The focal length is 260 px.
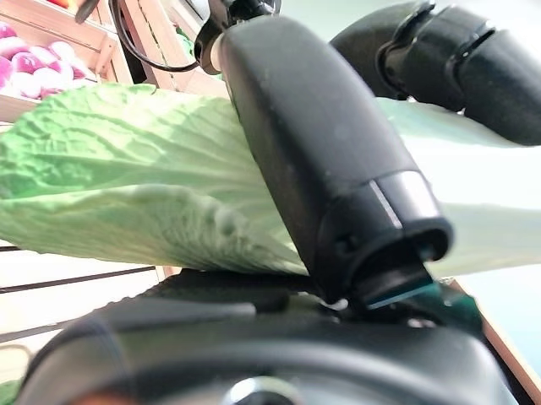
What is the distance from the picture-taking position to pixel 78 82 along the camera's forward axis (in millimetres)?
734

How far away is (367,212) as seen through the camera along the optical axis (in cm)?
5.4

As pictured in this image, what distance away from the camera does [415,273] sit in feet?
0.194

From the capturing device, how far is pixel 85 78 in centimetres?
77.4

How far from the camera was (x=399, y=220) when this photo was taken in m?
0.053

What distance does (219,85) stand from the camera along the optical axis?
2.019ft

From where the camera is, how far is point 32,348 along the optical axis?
370mm

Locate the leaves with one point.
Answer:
[127, 185]

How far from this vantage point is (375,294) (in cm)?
6.1
